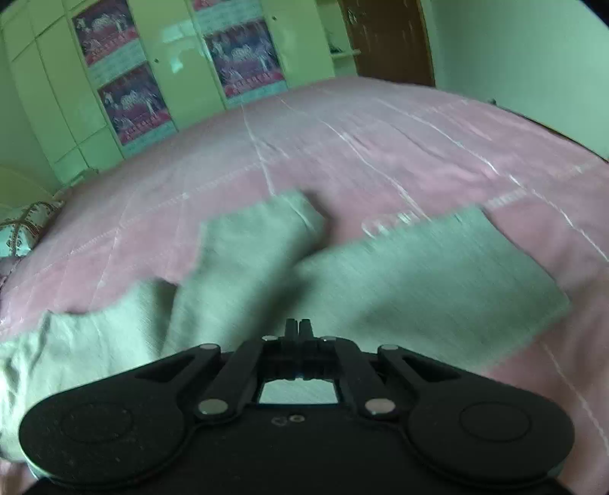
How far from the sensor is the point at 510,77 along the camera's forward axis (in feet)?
4.64

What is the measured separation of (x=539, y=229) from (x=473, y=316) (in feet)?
0.46

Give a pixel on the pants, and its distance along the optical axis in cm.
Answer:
(419, 274), 20.7 cm

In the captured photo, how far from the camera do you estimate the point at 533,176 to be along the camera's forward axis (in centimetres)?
26.4

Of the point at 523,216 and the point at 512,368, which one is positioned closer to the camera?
the point at 512,368

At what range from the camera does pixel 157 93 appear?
1.43m

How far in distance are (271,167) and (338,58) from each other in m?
1.95

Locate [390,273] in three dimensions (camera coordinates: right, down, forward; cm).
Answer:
(7.1, 1.1, 21.5)

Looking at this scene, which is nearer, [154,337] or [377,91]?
[154,337]

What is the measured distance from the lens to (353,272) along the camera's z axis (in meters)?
0.22

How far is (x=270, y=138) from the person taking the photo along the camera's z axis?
60.2 centimetres

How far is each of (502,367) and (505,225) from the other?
0.498 feet

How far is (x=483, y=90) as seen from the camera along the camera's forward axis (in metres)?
1.76

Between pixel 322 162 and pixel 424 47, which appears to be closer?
pixel 322 162

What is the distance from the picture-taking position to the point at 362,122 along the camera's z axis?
52.3 centimetres

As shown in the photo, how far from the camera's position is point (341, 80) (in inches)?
38.94

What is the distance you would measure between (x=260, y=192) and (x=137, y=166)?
751 millimetres

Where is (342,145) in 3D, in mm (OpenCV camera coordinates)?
(74, -197, 460)
